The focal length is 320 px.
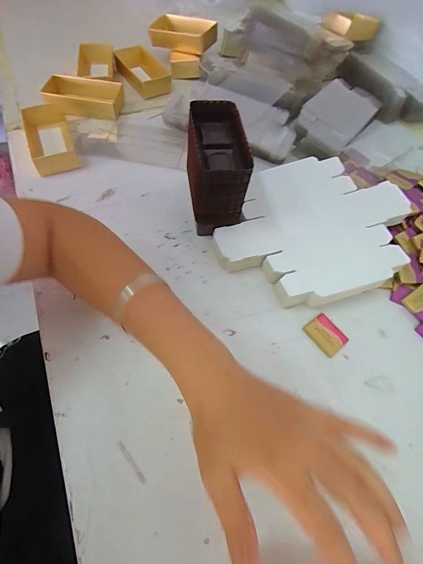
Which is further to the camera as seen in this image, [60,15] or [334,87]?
[60,15]

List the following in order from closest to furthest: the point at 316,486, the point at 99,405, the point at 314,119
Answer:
1. the point at 316,486
2. the point at 99,405
3. the point at 314,119

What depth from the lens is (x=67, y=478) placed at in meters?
0.270

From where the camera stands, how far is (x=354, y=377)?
1.098 ft

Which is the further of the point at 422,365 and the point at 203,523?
the point at 422,365

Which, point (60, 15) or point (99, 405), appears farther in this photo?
point (60, 15)

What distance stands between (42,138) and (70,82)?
120mm

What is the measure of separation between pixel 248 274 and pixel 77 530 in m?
0.280

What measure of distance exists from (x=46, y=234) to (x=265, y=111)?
383mm

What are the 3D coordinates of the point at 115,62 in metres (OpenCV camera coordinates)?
(-0.177, -0.405, 0.556)

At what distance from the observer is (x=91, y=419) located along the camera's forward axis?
29.2 cm

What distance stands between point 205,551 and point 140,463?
0.080 meters

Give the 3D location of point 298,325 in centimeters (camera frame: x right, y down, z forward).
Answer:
(9.6, 4.7, 35.6)

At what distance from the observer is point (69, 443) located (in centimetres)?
28.2

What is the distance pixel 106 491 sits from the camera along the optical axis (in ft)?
0.881

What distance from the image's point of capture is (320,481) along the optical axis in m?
0.184

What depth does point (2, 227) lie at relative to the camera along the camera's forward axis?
228 millimetres

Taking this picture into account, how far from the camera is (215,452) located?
7.91 inches

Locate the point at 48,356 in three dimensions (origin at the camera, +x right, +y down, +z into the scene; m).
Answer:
(-0.162, 0.073, 0.312)

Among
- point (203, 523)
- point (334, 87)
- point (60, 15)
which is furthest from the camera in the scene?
point (60, 15)

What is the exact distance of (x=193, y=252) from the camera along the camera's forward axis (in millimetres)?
390

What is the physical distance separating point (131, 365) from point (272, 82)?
488 mm

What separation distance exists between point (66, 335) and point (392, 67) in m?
0.735
